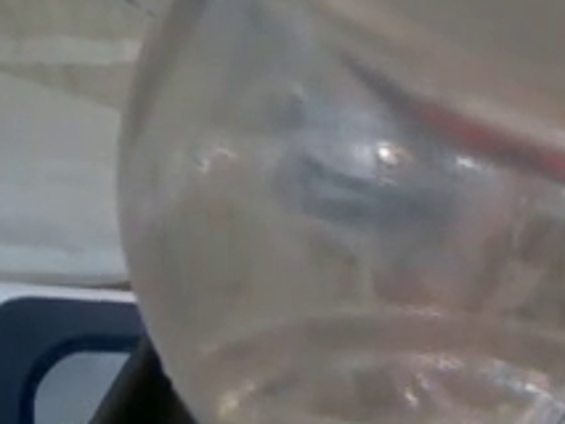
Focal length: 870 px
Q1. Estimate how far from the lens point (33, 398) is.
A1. around 17.7 cm

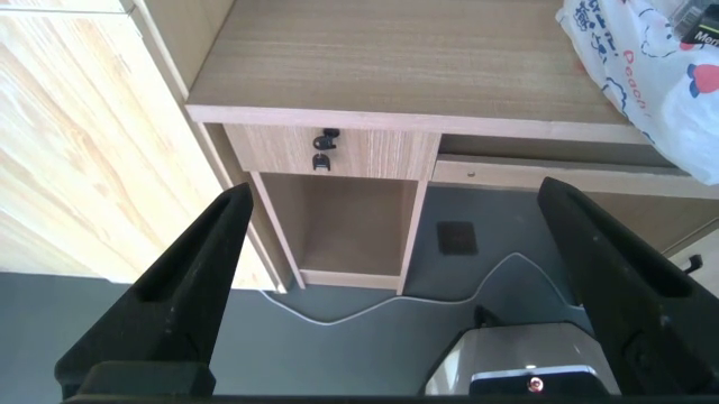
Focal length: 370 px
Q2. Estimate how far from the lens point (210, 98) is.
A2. around 43.7 cm

